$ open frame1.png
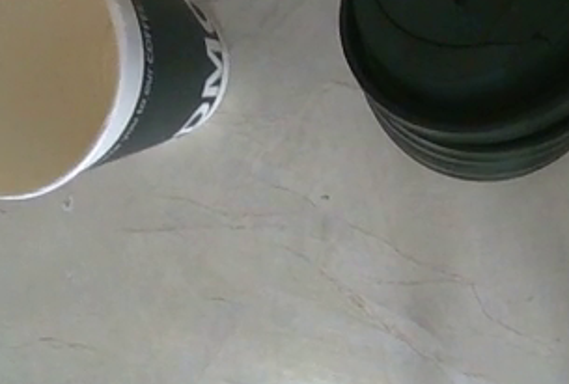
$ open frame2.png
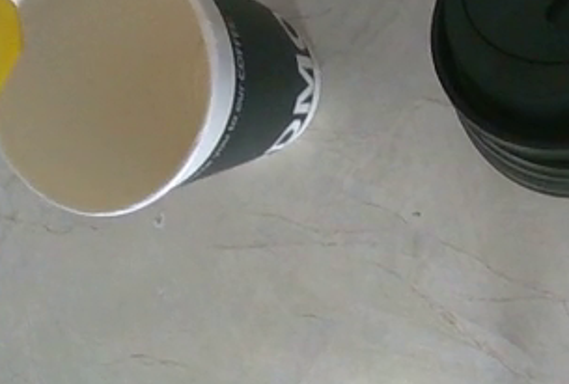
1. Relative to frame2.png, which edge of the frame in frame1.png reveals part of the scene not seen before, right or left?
right
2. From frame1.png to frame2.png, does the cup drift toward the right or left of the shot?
right
